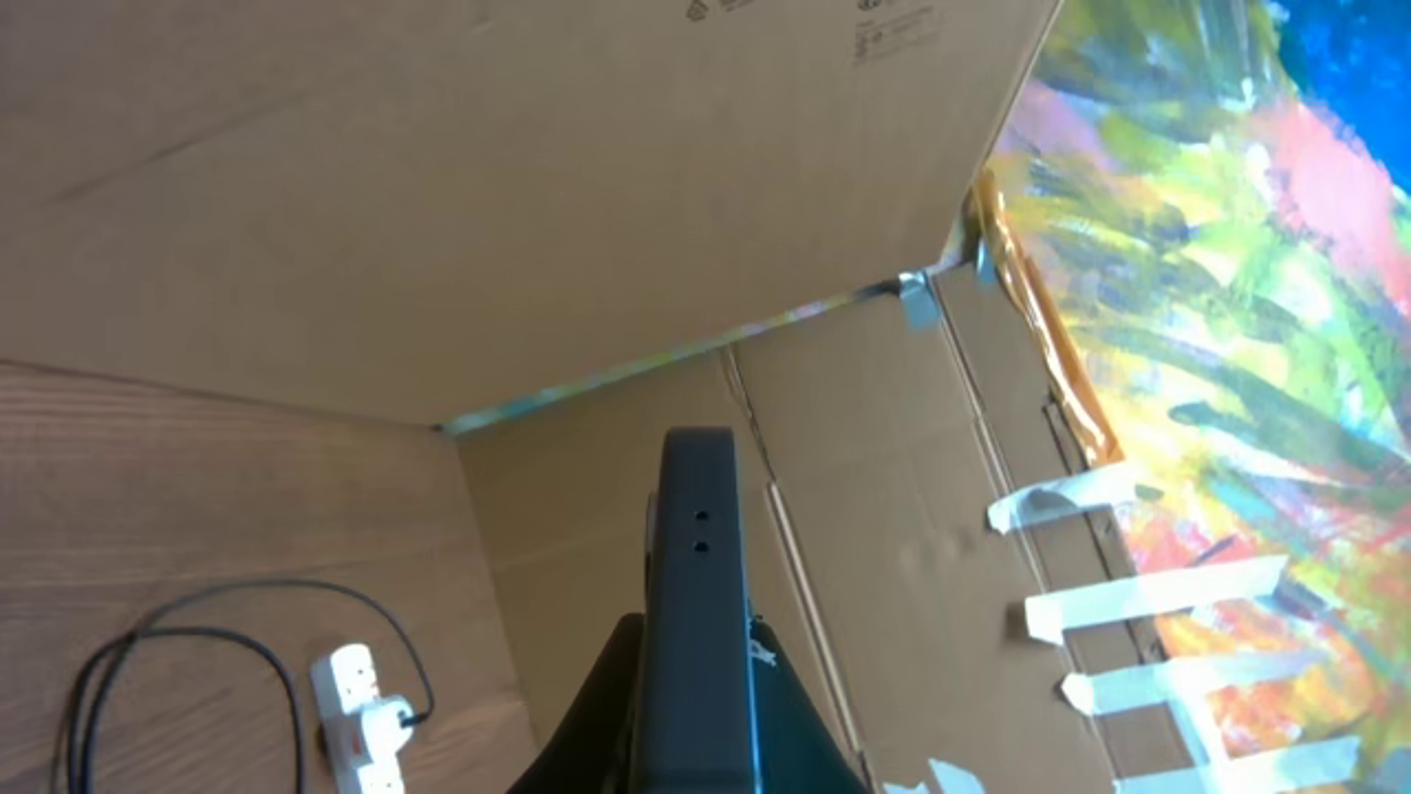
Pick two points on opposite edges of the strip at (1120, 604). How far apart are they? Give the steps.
Actual span ≈ 33.2 cm
Opposite edges: (1029, 622), (1282, 575)
Span in pixels = sqrt((1282 - 1029)^2 + (622 - 575)^2) = 257 px
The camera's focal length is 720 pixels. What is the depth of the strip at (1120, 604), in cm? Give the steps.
Depth = focal length * actual span / span in pixels = 720 * 33.2 / 257 = 93.0 cm
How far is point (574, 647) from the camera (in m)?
1.027
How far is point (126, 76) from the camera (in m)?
0.300
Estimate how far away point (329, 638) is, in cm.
69.2
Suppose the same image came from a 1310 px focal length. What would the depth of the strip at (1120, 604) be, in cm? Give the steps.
Depth = focal length * actual span / span in pixels = 1310 * 33.2 / 257 = 169.2 cm
